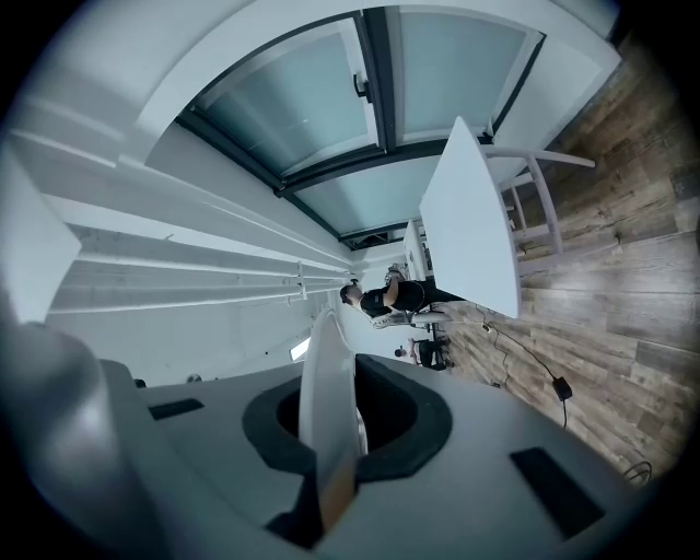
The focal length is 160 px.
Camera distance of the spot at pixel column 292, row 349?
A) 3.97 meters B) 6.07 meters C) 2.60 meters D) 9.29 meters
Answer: C) 2.60 meters
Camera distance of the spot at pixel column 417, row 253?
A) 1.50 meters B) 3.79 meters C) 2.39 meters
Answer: A) 1.50 meters
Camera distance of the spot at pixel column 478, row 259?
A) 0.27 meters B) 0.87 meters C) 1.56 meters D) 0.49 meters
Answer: D) 0.49 meters
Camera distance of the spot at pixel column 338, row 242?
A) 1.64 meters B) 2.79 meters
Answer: B) 2.79 meters
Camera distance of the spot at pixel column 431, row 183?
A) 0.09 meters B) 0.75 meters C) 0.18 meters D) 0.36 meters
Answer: B) 0.75 meters
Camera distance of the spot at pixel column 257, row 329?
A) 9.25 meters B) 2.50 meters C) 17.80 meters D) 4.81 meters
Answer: B) 2.50 meters
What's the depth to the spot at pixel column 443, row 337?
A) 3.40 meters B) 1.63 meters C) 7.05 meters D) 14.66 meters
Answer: A) 3.40 meters
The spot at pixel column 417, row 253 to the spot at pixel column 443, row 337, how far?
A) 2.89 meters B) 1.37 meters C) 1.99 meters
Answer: A) 2.89 meters
